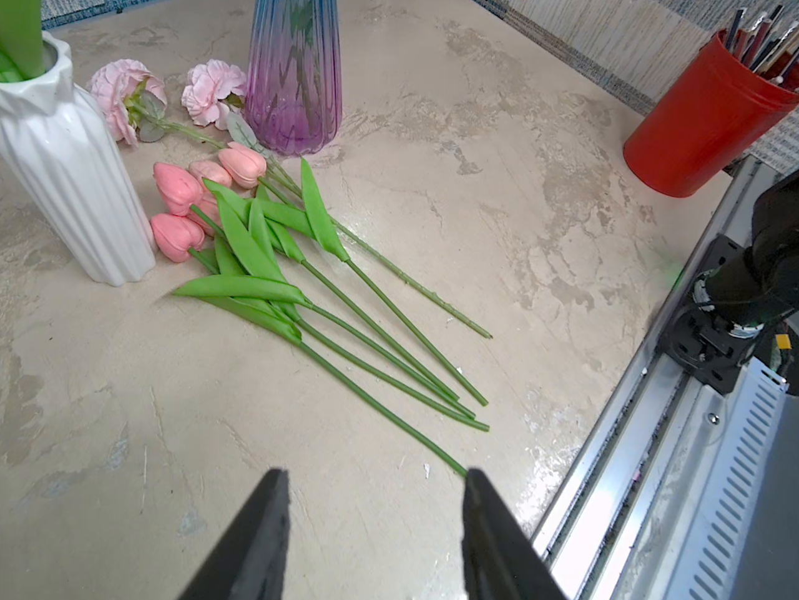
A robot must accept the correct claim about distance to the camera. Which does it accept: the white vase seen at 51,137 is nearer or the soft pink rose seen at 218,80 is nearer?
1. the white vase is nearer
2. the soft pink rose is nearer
1. the white vase is nearer
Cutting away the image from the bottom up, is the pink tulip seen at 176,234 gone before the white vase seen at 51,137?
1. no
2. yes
2. yes
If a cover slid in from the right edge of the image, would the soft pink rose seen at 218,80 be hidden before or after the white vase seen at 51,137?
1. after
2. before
2. before
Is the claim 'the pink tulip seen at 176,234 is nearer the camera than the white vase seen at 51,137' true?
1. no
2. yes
1. no
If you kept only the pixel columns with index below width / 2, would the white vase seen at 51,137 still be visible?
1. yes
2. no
1. yes
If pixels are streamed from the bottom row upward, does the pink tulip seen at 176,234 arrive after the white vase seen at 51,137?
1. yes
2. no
2. no
